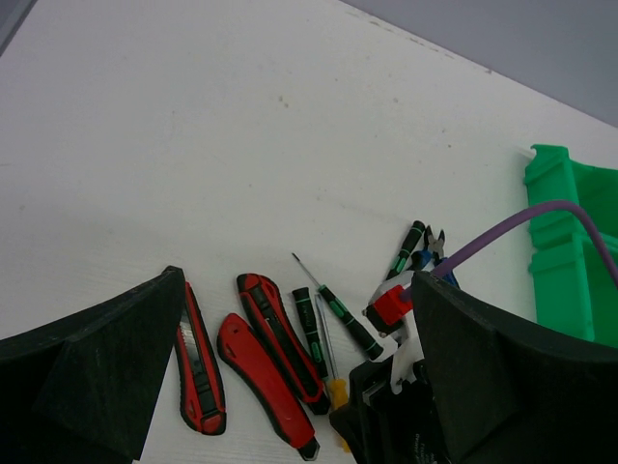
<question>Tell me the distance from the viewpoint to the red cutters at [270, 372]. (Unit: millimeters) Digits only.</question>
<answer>356</answer>
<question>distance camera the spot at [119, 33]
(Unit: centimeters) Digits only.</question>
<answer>44.0</answer>
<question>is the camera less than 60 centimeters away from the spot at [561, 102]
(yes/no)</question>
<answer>no</answer>
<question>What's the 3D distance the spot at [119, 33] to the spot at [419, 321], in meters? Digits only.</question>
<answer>0.485</answer>
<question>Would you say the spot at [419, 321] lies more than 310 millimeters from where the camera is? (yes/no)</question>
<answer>no</answer>
